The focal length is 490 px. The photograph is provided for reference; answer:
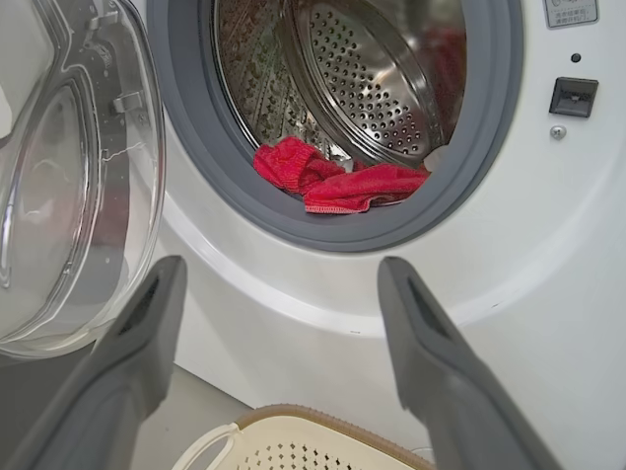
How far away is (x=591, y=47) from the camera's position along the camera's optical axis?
26.7 centimetres

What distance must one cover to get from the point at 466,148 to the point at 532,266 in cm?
9.1

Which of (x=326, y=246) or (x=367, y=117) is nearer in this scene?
(x=326, y=246)

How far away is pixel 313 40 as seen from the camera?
0.674 metres

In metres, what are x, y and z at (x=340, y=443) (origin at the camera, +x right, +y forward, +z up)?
(0.024, 0.473, -0.195)

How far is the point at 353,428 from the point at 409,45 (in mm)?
479

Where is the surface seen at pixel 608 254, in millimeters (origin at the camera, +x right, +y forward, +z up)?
(173, 300, -11)

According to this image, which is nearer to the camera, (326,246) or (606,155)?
(606,155)

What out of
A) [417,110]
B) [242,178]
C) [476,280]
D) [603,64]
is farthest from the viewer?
[417,110]

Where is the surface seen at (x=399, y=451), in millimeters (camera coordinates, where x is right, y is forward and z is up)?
(74, 446, -189)

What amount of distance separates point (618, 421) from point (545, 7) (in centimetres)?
27.6

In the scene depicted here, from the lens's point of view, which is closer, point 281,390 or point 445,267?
point 445,267

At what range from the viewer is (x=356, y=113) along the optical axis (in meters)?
0.705

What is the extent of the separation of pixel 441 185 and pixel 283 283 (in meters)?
0.206

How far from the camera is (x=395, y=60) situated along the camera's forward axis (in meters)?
0.663

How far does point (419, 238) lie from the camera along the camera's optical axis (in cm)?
39.0

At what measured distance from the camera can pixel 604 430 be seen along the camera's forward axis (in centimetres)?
36.0

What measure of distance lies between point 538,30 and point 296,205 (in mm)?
265

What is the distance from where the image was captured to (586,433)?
37.0 centimetres

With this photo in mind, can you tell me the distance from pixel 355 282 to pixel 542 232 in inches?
6.54

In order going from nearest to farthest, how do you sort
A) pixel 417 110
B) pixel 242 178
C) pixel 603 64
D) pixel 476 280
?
1. pixel 603 64
2. pixel 476 280
3. pixel 242 178
4. pixel 417 110

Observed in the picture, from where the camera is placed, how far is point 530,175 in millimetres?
319

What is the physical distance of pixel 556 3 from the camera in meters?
0.264
